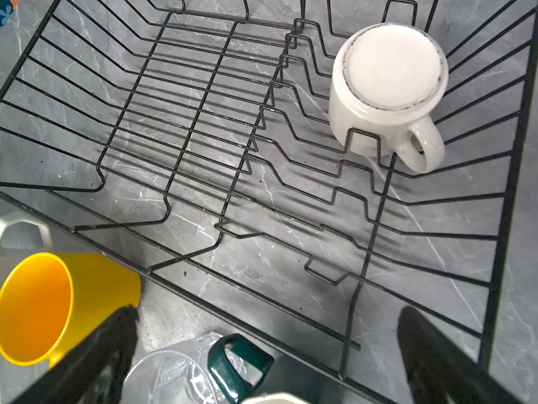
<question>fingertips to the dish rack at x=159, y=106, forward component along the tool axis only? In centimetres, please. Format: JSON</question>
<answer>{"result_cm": 31}</answer>
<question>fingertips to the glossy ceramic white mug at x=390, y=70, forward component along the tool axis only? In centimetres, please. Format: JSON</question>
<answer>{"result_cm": 15}</answer>
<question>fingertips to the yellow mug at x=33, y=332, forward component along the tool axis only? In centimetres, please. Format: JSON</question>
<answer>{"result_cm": 10}</answer>
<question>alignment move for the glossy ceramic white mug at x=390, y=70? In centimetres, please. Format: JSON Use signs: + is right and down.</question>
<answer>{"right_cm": 10, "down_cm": -5}</answer>
